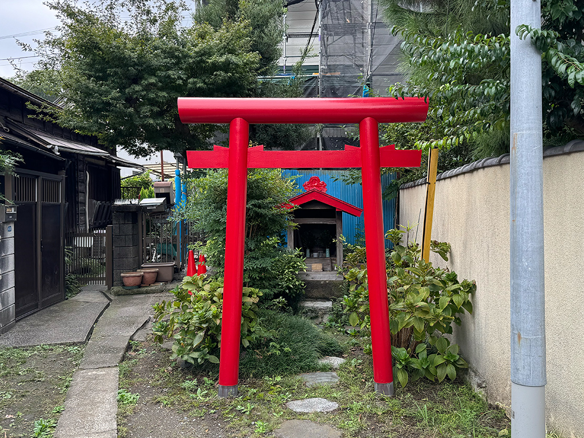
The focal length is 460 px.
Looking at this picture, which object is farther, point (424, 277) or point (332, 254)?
point (332, 254)

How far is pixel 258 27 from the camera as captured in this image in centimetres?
1242

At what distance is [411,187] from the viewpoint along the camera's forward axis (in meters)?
8.40

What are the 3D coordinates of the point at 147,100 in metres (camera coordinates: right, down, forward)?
(-3.36, -2.77, 10.71)

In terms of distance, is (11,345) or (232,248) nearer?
(232,248)

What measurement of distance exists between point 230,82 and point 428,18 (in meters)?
6.71

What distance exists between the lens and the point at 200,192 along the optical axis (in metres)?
6.06

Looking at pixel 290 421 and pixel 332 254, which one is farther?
pixel 332 254

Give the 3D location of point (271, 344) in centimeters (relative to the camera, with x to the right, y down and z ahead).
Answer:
(-22, 139, 507)

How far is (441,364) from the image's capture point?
4.32m

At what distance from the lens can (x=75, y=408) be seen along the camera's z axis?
4149 millimetres

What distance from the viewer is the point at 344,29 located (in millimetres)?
13498

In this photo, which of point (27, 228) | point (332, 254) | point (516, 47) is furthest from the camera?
point (332, 254)

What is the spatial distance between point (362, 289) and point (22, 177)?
5.70 metres

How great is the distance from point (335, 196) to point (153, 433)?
7.09 m

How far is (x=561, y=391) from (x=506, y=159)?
1.79m

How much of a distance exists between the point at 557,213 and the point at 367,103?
203cm

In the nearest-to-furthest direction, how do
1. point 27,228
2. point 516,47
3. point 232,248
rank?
point 516,47
point 232,248
point 27,228

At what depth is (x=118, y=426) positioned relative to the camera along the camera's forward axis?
3.83 m

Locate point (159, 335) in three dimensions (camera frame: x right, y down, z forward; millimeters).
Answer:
(-1540, 1353, 5394)

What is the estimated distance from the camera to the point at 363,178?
4.47m

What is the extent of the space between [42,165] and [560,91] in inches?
346

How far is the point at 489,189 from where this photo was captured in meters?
4.10
